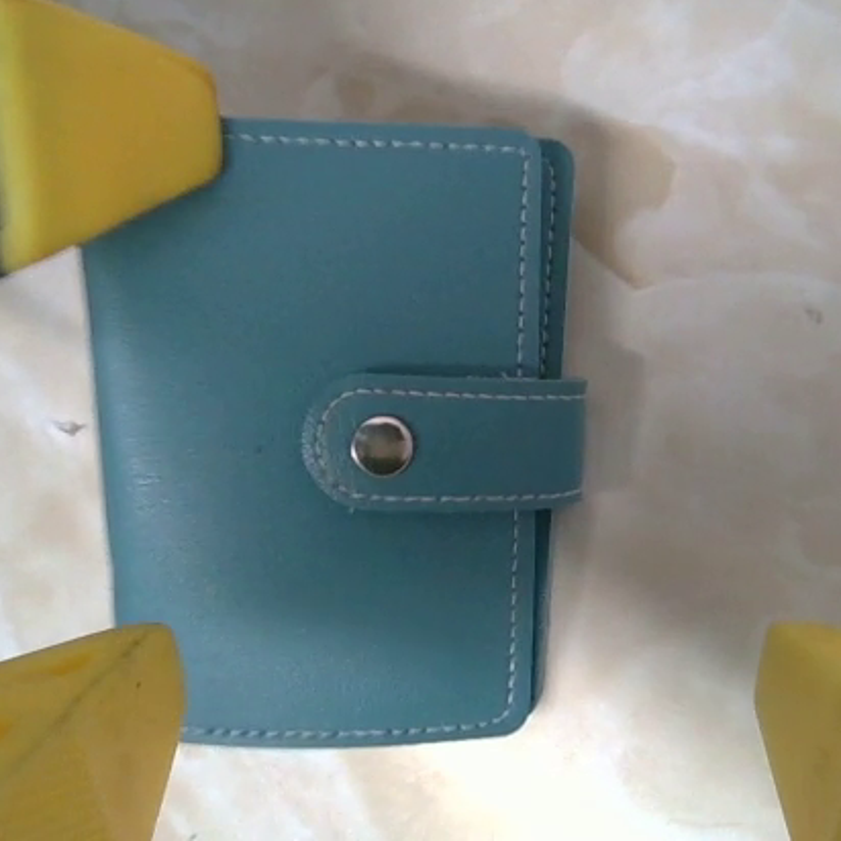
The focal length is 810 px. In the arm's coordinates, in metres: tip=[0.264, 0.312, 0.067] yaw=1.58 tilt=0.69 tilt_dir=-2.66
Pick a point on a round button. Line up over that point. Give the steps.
Round button: pixel (380, 446)
Spot straight below the gripper: (578, 599)
Gap right in the image ≈ -0.024 m
Gap up in the image ≈ 0.027 m
Image right, in the arm's axes = (cos(yaw), sin(yaw)) = (cos(1.58), sin(1.58)) = (-0.009, 1.000)
Image up, in the arm's axes = (-sin(yaw), cos(yaw)) = (-1.000, -0.009)
Move = gap right × image right + gap up × image up = -0.024 × (-0.009, 1.000) + 0.027 × (-1.000, -0.009) = (-0.027, -0.024) m
New position = tip + move = (0.264, 0.312) + (-0.027, -0.024) = (0.237, 0.288) m
Length of the move = √((-0.027)² + (-0.024)²) = 0.036 m
Lined up already (within 0.02 m)? 0.036 ≥ 0.02, so no
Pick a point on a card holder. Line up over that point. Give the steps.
Card holder: pixel (325, 537)
Spot straight below the gripper: (578, 599)
Gap right in the image ≈ -0.036 m
Gap up in the image ≈ 0.012 m
Image right, in the arm's axes = (cos(yaw), sin(yaw)) = (cos(1.58), sin(1.58)) = (-0.009, 1.000)
Image up, in the arm's axes = (-sin(yaw), cos(yaw)) = (-1.000, -0.009)
Move = gap right × image right + gap up × image up = -0.036 × (-0.009, 1.000) + 0.012 × (-1.000, -0.009) = (-0.012, -0.036) m
New position = tip + move = (0.264, 0.312) + (-0.012, -0.036) = (0.252, 0.276) m
Length of the move = √((-0.012)² + (-0.036)²) = 0.038 m
Lined up already (within 0.02 m)? 0.038 ≥ 0.02, so no
